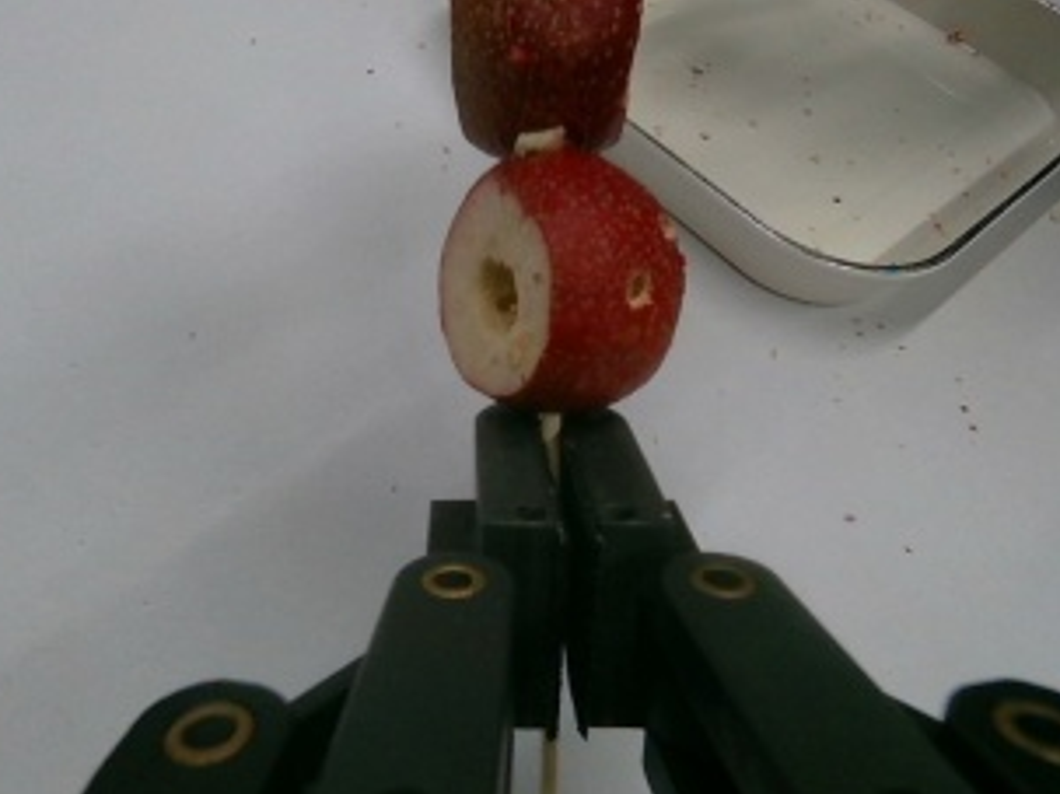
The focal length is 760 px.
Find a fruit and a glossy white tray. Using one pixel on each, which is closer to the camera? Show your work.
Fruit: pixel (561, 260), depth ≈ 6.9 cm
Glossy white tray: pixel (865, 127), depth ≈ 20.3 cm
Comparison: 6.9 < 20.3
Answer: fruit
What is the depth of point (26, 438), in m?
0.132
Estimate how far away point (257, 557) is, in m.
0.126
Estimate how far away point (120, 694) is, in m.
0.112
